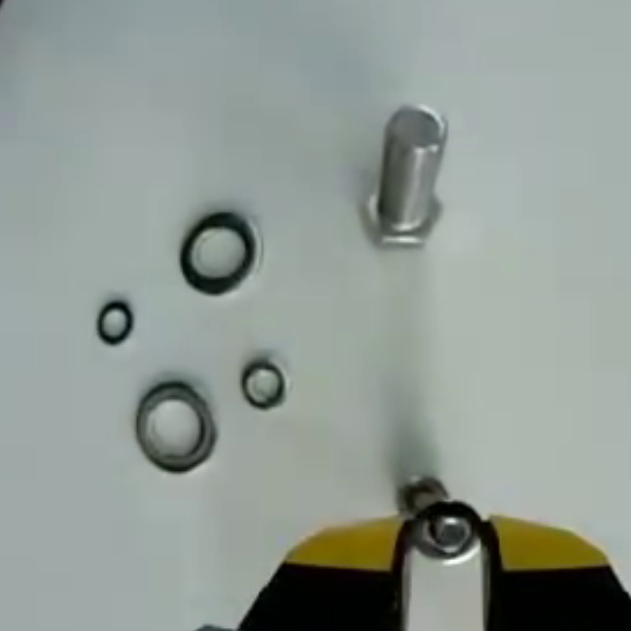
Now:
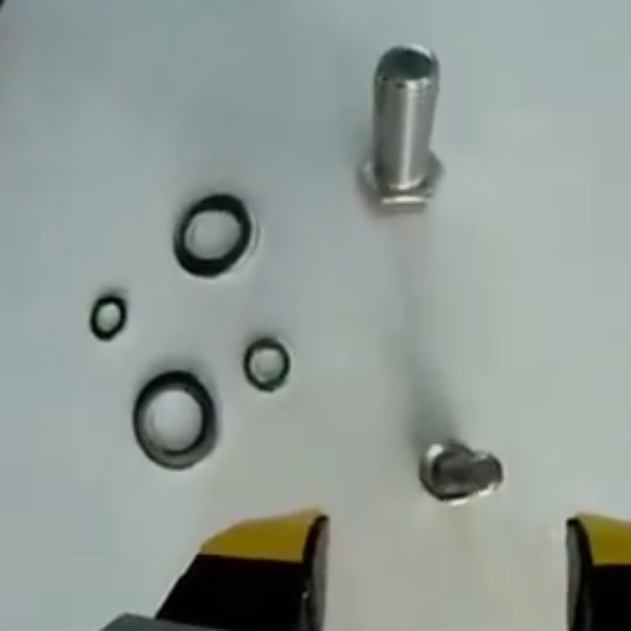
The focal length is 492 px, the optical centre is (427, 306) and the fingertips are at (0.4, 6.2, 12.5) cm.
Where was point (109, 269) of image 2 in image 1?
[115, 276]
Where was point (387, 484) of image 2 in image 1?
[366, 506]
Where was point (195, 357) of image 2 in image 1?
[195, 370]
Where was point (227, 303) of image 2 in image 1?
[228, 322]
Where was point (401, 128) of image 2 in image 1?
[407, 182]
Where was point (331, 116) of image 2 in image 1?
[341, 141]
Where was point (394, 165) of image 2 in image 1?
[397, 207]
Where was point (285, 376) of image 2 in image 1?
[280, 396]
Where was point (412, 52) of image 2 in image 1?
[426, 115]
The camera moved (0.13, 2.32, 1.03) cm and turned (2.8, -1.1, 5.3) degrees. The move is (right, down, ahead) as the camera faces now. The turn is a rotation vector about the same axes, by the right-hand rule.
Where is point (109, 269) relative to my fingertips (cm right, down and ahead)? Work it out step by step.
Same point in image 1: (115, 276)
Lens distortion: too large to triangulate
Estimated depth ≈ 17.0 cm
Right of the camera ≈ -12.9 cm
Down from the camera ≈ -1.5 cm
From the fingertips = (right, down, depth) - fingertips = (-12.9, -1.5, 17.0) - (0.4, 6.2, 12.5) = (-13.3, -7.7, 4.5) cm
If I closed now, would that point be between the fingertips? no
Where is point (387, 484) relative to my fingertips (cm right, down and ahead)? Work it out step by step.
Same point in image 1: (366, 506)
Lens distortion: too large to triangulate
Estimated depth ≈ 15.4 cm
Right of the camera ≈ -1.3 cm
Down from the camera ≈ 5.8 cm
From the fingertips = (right, down, depth) - fingertips = (-1.3, 5.8, 15.4) - (0.4, 6.2, 12.5) = (-1.7, -0.4, 2.9) cm
If I closed now, would that point be between the fingertips? no
